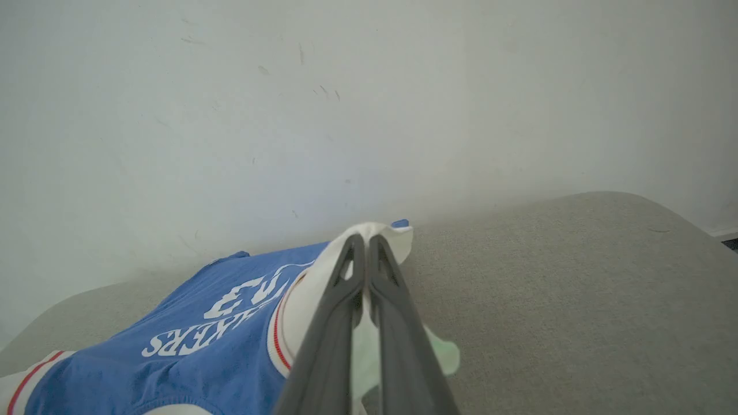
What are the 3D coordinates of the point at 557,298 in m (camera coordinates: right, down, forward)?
(0.186, 0.090, 0.275)

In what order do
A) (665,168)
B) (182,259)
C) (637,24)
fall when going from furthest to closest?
(182,259), (665,168), (637,24)

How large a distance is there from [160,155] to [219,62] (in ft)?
0.69

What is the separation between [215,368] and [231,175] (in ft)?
1.28

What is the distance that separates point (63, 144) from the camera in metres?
0.48

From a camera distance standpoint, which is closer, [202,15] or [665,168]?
[202,15]

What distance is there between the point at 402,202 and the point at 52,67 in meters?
0.61

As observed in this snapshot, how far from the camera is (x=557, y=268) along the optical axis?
11.99 inches

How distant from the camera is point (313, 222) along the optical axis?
1.902 ft

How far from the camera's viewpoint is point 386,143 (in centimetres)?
48.2

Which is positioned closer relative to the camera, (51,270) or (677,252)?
(677,252)

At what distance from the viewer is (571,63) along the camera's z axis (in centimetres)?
40.8

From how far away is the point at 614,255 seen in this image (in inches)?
11.93

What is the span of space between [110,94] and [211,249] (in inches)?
13.29

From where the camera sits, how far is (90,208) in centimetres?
56.2

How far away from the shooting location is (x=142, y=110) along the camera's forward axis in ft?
1.49

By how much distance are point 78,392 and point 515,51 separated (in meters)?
0.61

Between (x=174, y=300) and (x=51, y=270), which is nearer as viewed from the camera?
(x=174, y=300)

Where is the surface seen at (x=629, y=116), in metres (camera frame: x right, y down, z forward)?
(0.430, -0.146, 0.450)

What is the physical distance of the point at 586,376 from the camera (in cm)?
21.4

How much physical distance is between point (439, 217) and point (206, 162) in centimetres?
44.3

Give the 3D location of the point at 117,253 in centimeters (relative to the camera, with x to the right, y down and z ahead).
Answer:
(-56.5, 10.8, 63.4)

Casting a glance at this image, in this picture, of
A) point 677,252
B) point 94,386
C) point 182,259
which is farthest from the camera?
point 182,259
